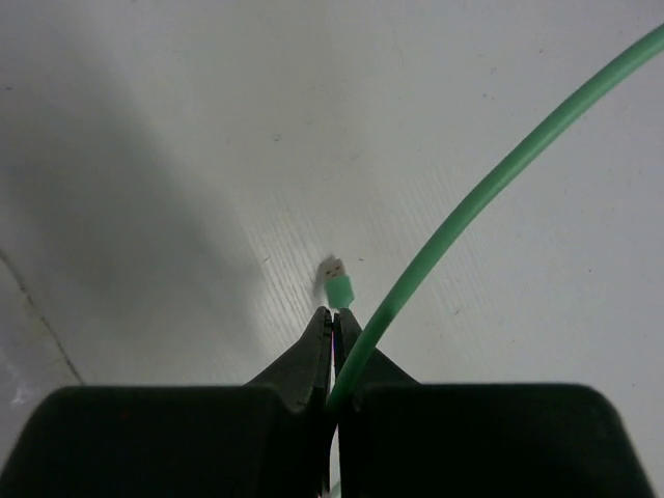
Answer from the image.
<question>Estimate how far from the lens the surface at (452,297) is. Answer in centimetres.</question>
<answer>In this image, the depth of the surface at (452,297) is roughly 26.5 cm.</answer>
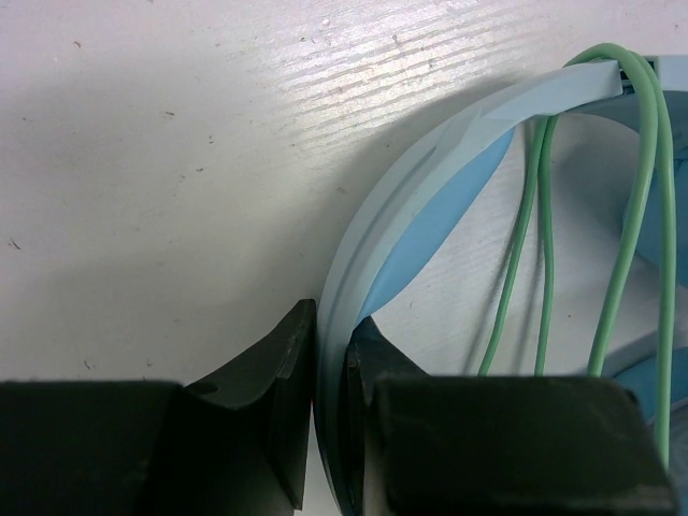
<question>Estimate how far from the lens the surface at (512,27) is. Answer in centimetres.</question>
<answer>In this image, the depth of the surface at (512,27) is roughly 13.9 cm.</answer>
